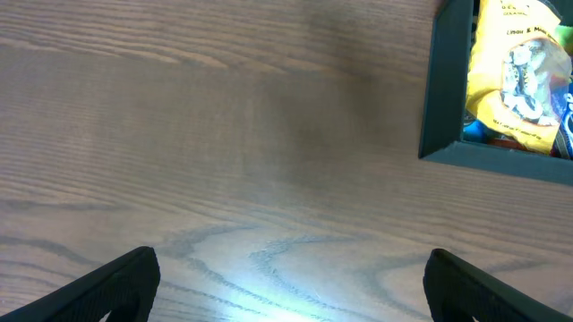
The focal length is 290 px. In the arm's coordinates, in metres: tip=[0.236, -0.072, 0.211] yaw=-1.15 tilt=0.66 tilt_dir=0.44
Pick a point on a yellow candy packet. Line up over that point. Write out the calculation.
Yellow candy packet: pixel (520, 62)
Where the gripper would land: (290, 235)
Gap right in the image ≈ 0.208 m
Gap up in the image ≈ 0.157 m
Image right, in the arm's axes = (cos(yaw), sin(yaw)) = (cos(-1.15), sin(-1.15)) = (0.408, -0.913)
Image up, in the arm's axes = (-sin(yaw), cos(yaw)) = (0.913, 0.408)
Move = gap right · image right + gap up · image up = 0.208 · (0.408, -0.913) + 0.157 · (0.913, 0.408) = (0.228, -0.126) m
New position = tip + move = (0.236, -0.072) + (0.228, -0.126) = (0.464, -0.198) m
Distance to move = √(0.228² + (-0.126)²) = 0.260 m
Lined up to begin with (within 0.02 m)? 0.260 ≥ 0.02, so no
